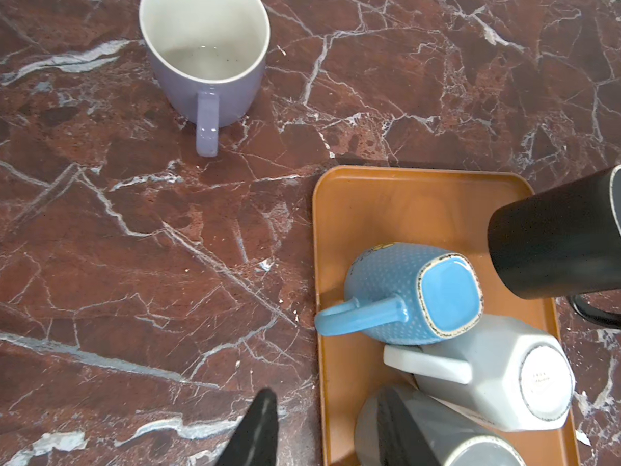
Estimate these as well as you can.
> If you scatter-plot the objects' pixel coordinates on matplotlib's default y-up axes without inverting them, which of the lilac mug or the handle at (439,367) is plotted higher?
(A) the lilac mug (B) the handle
B
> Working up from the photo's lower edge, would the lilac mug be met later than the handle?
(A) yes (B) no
A
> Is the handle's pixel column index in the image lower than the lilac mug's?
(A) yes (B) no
B
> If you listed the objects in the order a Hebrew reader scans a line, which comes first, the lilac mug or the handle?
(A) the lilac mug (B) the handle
B
